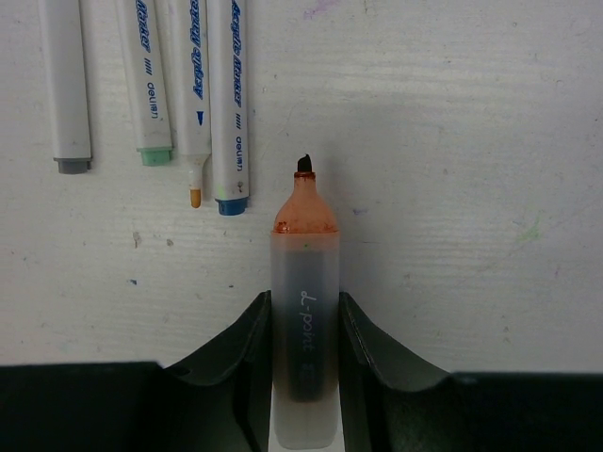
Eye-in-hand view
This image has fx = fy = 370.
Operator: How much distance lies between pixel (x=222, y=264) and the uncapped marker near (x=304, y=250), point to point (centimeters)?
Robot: 4.9 cm.
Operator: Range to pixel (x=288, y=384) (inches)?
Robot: 4.9 in.
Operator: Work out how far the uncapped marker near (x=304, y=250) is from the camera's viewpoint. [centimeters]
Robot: 12.0 cm.
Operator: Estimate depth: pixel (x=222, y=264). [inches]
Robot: 6.1 in.
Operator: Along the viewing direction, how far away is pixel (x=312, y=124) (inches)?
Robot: 5.3 in.
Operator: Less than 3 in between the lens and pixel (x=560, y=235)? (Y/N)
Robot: N.
